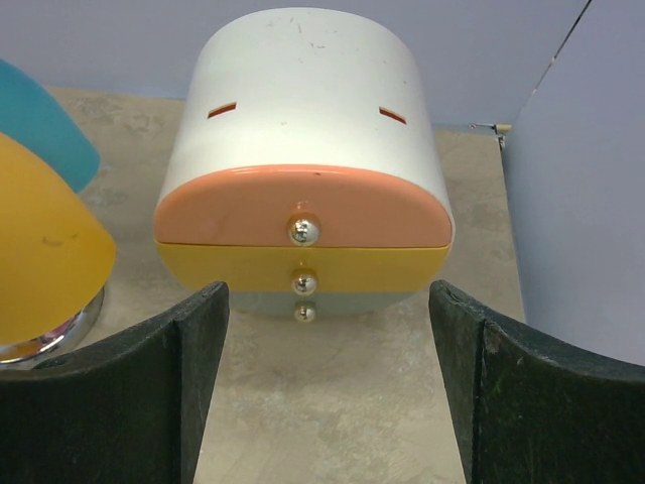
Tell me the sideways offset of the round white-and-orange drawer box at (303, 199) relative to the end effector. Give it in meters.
left: 0.014 meters
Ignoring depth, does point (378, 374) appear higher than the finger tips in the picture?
no
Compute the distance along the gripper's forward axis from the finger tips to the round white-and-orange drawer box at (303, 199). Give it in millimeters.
94 millimeters
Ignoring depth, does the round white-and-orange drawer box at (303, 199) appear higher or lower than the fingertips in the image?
higher
